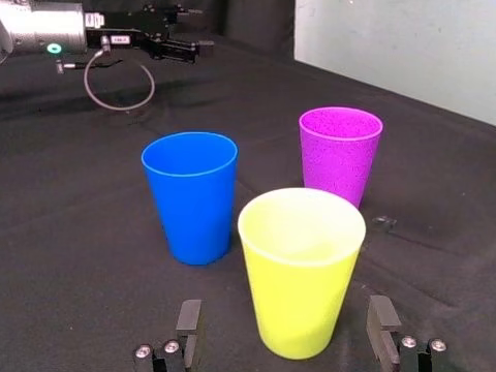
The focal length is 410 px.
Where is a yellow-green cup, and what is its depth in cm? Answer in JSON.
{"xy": [301, 234], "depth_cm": 23.6}
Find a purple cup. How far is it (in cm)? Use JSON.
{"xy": [344, 161], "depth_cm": 29.6}
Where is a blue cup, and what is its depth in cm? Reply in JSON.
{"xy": [188, 165], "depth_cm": 30.7}
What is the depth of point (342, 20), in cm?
98.4
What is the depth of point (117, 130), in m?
0.496
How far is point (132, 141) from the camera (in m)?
0.471
